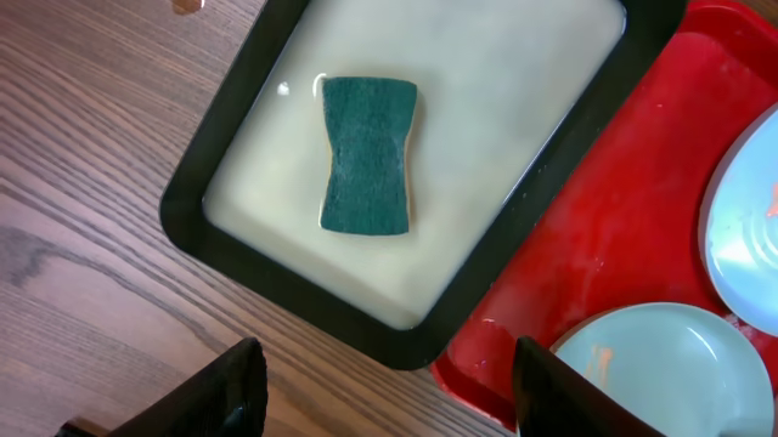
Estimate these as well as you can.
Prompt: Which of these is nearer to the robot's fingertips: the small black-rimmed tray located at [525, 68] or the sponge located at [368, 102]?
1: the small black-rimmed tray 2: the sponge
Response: 2

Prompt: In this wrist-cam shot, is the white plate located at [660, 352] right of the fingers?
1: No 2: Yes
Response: 2

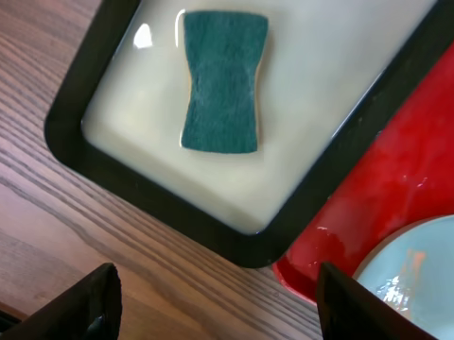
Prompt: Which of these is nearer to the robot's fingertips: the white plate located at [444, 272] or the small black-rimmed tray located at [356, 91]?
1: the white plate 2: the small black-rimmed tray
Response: 2

